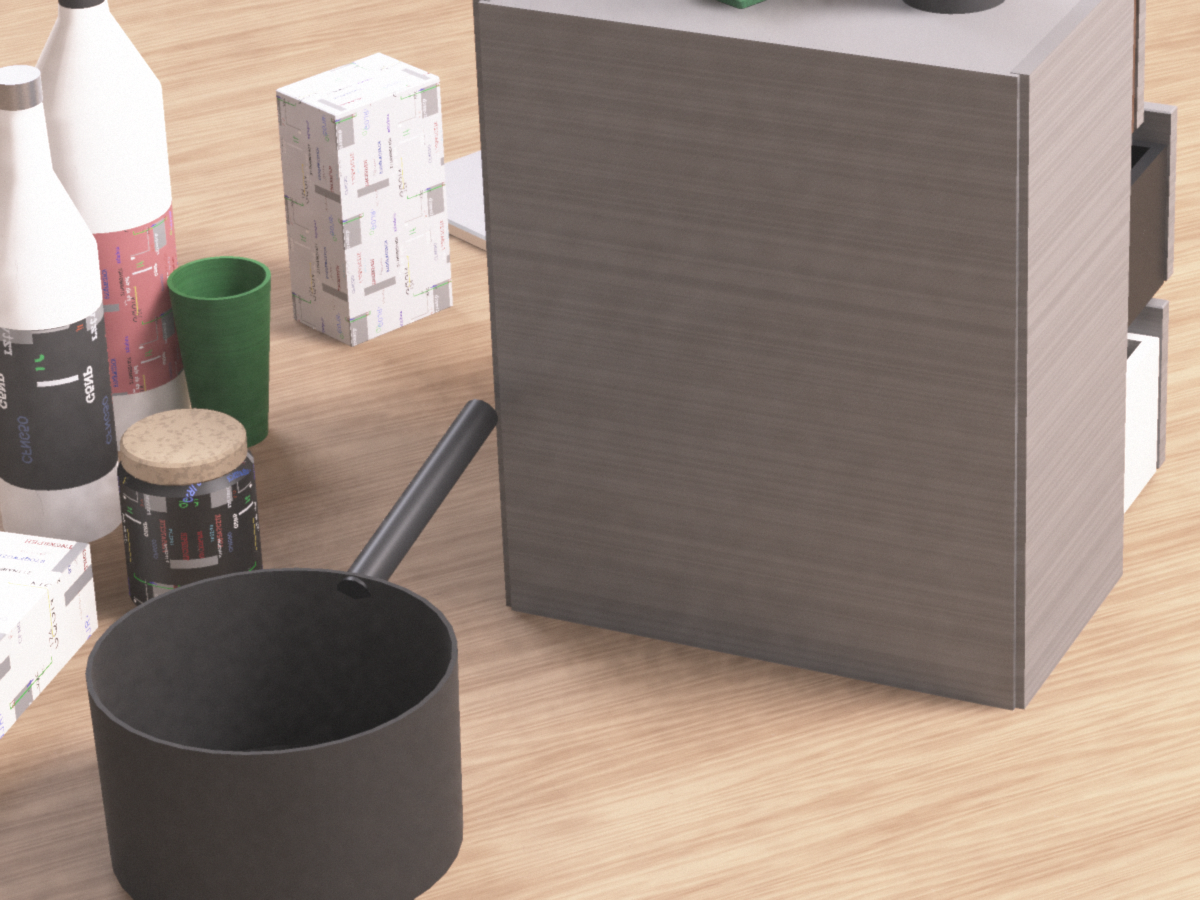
Pick the nearer of the pot at (285, 694) and the box at (365, 198).
The pot.
Estimate the camera's range to the jar at (186, 501).
Approximately 252 centimeters.
camera to the cup at (225, 337) distance pls
Approximately 272 centimeters.
What's the depth to the spot at (538, 507)?
Approximately 253 centimeters.
How far is it from the cup at (225, 337) over to the spot at (69, 593)?
Approximately 27 centimeters.
At what distance from the camera does the spot at (1061, 329) appear?
Approximately 239 centimeters.
